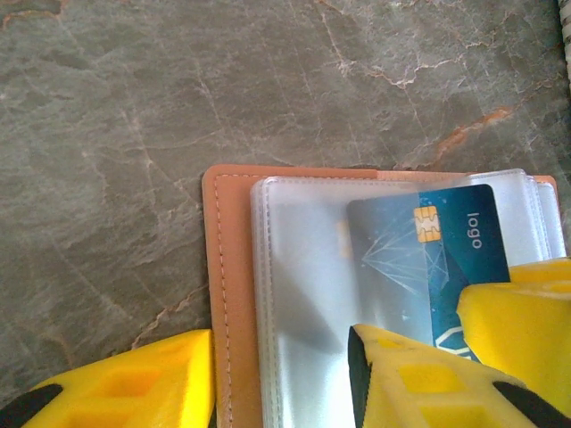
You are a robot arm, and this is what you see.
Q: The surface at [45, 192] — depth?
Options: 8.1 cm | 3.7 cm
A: 8.1 cm
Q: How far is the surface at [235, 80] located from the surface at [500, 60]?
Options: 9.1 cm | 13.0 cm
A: 13.0 cm
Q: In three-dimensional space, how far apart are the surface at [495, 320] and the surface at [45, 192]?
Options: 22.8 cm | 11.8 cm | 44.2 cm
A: 11.8 cm
